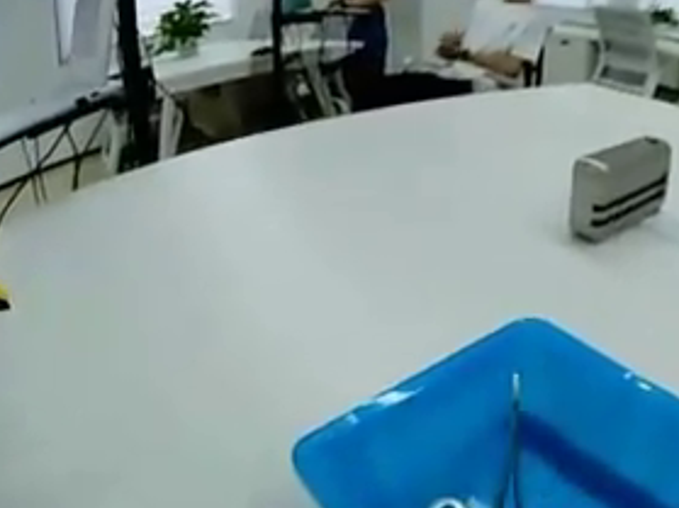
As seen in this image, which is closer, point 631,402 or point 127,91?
point 631,402

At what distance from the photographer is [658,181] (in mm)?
379

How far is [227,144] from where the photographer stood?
2.385ft

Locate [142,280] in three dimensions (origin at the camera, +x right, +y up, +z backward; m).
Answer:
(-0.164, -0.020, -0.402)

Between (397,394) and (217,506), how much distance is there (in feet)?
0.338

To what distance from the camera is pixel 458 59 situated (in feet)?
6.588

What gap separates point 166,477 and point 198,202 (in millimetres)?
352

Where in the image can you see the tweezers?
(514, 455)

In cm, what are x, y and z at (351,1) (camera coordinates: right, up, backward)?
(-0.9, 109.2, -206.5)

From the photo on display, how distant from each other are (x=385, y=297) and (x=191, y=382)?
138 millimetres

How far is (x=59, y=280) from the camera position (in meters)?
0.423

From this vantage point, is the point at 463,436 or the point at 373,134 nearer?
the point at 463,436

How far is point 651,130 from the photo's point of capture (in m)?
0.657

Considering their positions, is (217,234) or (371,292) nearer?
(371,292)

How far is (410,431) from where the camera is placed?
19.1 cm

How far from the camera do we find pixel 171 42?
2752mm

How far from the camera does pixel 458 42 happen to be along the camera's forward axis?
6.762ft

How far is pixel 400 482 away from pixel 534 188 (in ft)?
1.208
